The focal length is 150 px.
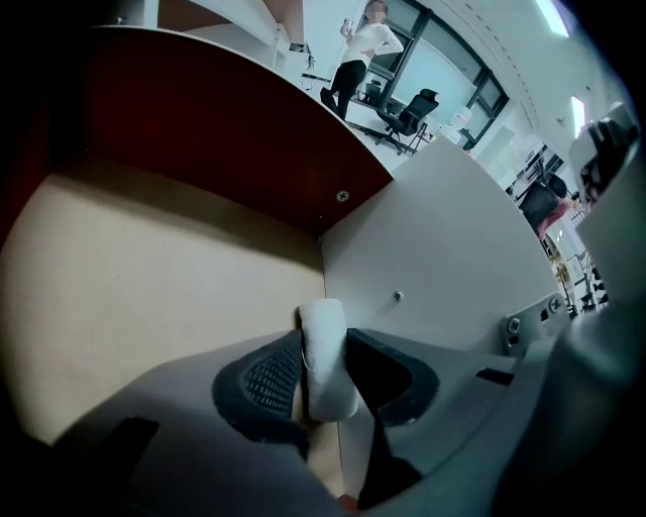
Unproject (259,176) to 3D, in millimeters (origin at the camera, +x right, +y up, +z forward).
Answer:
(-49, 62, 108)

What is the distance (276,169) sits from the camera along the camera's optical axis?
105 mm

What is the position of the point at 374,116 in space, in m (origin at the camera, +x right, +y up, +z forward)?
(0.909, 2.403, 2.018)

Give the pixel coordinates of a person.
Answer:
(358, 50)

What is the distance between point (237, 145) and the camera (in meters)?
0.084

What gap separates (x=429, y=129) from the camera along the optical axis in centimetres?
173.9

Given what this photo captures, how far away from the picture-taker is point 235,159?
0.092 meters

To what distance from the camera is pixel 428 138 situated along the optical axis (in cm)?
178.6

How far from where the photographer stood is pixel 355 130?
6.876ft

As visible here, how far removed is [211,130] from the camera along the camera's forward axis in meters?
0.070

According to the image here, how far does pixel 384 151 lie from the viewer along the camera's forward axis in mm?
1842
